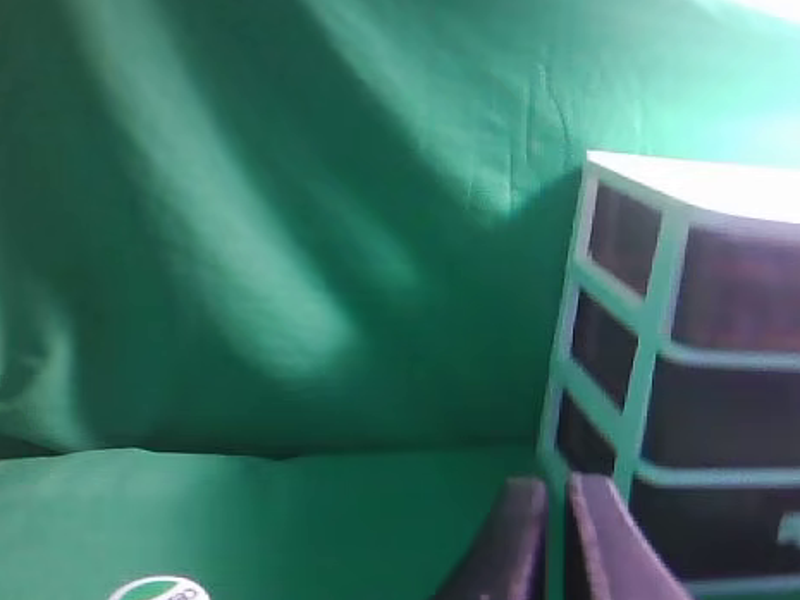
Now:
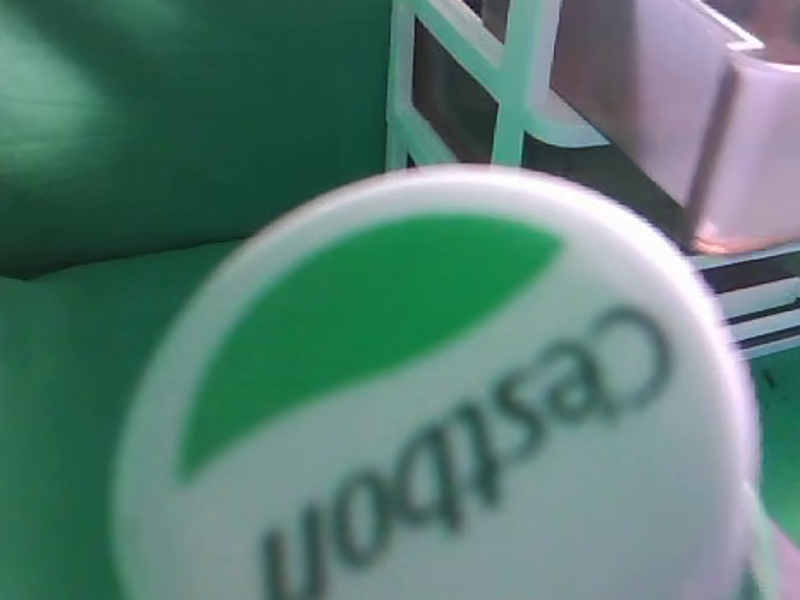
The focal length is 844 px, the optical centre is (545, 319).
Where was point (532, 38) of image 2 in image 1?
[666, 285]
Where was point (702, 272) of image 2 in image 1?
out of view
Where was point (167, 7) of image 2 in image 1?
[410, 275]
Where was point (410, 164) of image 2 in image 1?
[565, 396]
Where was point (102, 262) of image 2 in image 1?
[323, 456]
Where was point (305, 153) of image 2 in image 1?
[484, 388]
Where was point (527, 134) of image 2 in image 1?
[658, 356]
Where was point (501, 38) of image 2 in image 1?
[643, 294]
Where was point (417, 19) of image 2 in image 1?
[581, 290]
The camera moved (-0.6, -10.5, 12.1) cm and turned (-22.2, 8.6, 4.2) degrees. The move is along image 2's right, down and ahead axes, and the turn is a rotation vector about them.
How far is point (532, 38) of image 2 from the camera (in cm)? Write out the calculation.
In image 1: (666, 285)
Lens distortion: small
With the camera's turn undone = (666, 285) rotated by (22.2, -8.6, -4.2) degrees = (527, -69)
Disparity in y = -69 - 38 = -107 px
Pixels from centre = -69 - 319 = -388 px
Depth = (focal length × move down - pixels from centre × move ahead) / disparity = (844 × (-10.5) - (-388) × 12.1) / (-107) = (-8862 - (-4694.8)) / (-107) = -4167.2 / (-107) = 38.9 cm
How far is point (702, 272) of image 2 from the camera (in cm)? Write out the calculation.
In image 1: out of view, so can't triangulate
Estimated depth ≈ 51.3 cm
